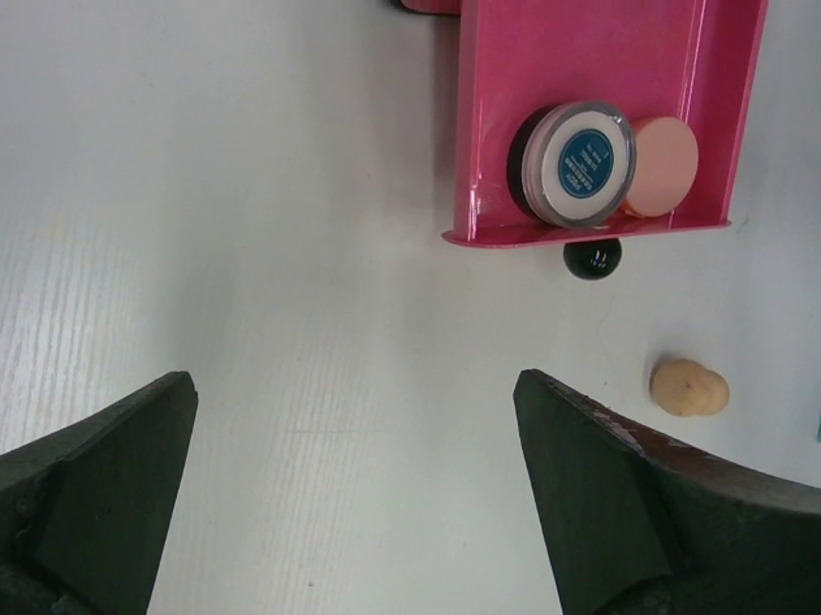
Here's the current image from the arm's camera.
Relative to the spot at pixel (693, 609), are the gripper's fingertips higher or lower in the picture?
higher
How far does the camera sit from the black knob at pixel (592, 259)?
302 millimetres
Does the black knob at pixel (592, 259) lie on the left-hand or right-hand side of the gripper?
right
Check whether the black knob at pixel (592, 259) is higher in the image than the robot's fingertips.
yes
